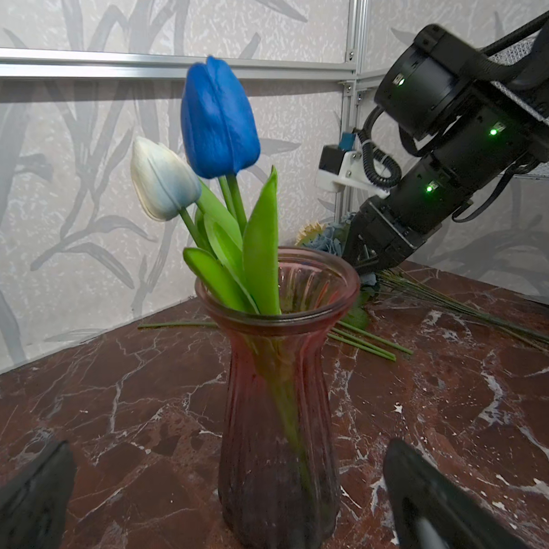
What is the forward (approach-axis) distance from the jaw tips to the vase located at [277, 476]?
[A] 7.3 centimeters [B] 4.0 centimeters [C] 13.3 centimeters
[A] 7.3 centimeters

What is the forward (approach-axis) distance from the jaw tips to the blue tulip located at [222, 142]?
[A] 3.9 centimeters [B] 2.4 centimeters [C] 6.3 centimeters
[C] 6.3 centimeters

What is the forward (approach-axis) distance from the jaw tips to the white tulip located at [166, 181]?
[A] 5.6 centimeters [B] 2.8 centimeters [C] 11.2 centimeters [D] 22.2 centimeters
[C] 11.2 centimeters

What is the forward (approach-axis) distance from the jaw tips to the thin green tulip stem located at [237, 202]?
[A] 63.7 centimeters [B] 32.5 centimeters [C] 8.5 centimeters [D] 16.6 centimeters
[C] 8.5 centimeters

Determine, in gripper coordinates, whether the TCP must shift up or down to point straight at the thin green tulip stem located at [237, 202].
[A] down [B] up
[B] up

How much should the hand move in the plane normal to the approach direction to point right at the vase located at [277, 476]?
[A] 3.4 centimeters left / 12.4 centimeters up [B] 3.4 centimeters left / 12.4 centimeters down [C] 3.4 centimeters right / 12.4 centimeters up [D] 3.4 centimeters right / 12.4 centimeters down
[D] 3.4 centimeters right / 12.4 centimeters down

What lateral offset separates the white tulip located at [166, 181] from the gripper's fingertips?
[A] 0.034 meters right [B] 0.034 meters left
[B] 0.034 meters left

